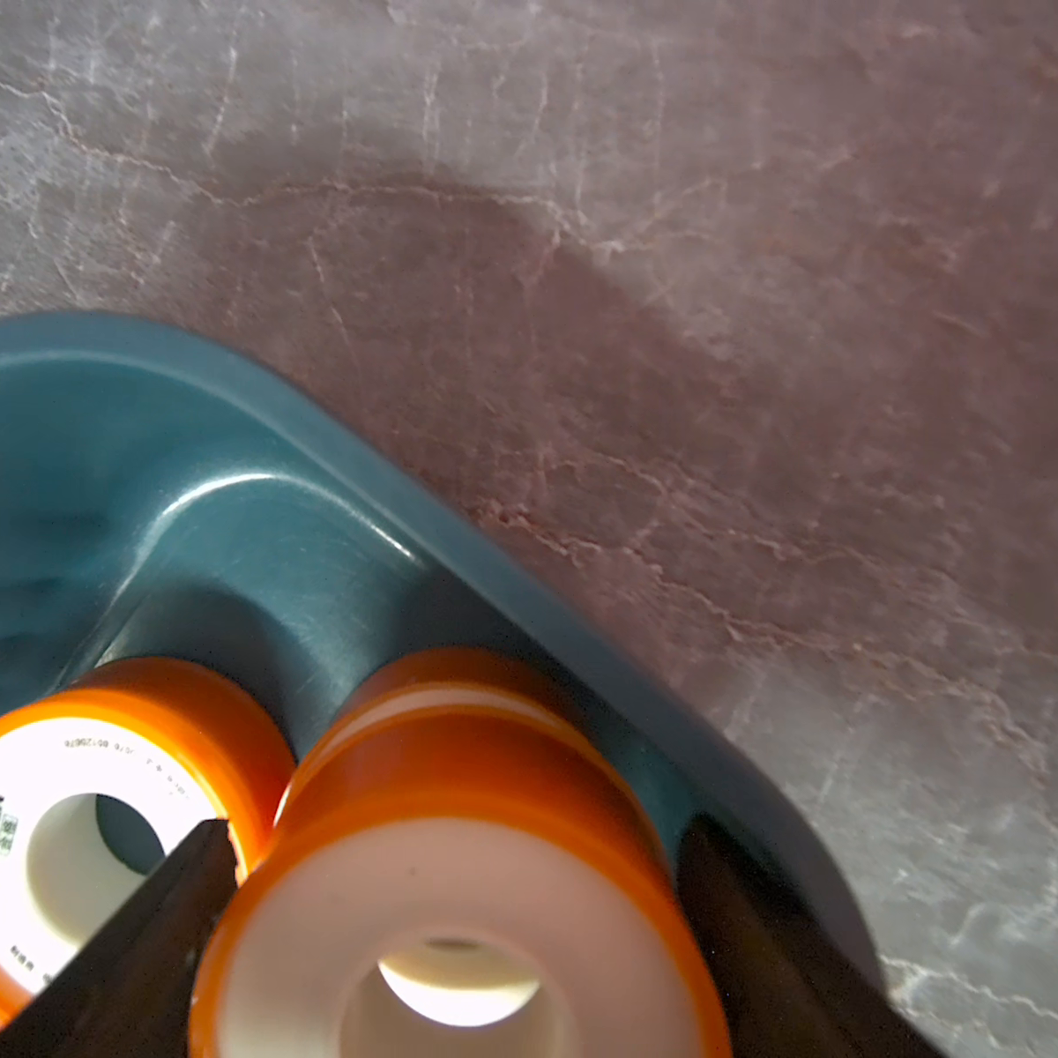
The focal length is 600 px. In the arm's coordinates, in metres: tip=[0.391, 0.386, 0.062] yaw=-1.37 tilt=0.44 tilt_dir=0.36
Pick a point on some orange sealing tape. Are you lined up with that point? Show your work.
Orange sealing tape: pixel (330, 914)
Going straight down, the gripper lands at: (467, 742)
Offset right in the picture ~ -0.014 m
Offset up in the picture ~ 0.006 m, after correcting for the viewing angle (in raw pixels, the point is below the landing spot)
Picture right, in the arm's axes = (cos(yaw), sin(yaw)) = (cos(-1.37), sin(-1.37)) = (0.199, -0.980)
Picture up, in the arm's axes = (-sin(yaw), cos(yaw)) = (0.980, 0.199)
Move = offset right * picture right + offset up * picture up = -0.014 * (0.199, -0.980) + 0.006 * (0.980, 0.199) = (0.003, 0.015) m
New position = tip + move = (0.391, 0.386) + (0.003, 0.015) = (0.394, 0.401) m
Distance to move = sqrt(0.003**2 + 0.015**2) = 0.015 m
Lined up (within 0.02 m)? 0.015 < 0.02, so yes
